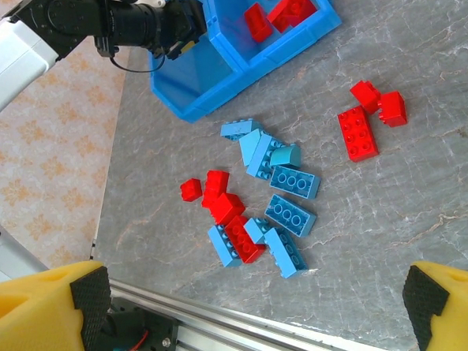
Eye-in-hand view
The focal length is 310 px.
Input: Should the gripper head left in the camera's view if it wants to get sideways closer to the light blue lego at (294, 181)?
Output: no
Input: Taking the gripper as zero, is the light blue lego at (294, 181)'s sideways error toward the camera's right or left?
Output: right
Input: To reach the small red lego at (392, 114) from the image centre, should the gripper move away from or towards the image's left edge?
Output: away from
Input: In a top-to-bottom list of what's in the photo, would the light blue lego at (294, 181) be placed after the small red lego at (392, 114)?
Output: yes
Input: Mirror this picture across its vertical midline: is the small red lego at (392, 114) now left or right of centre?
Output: left
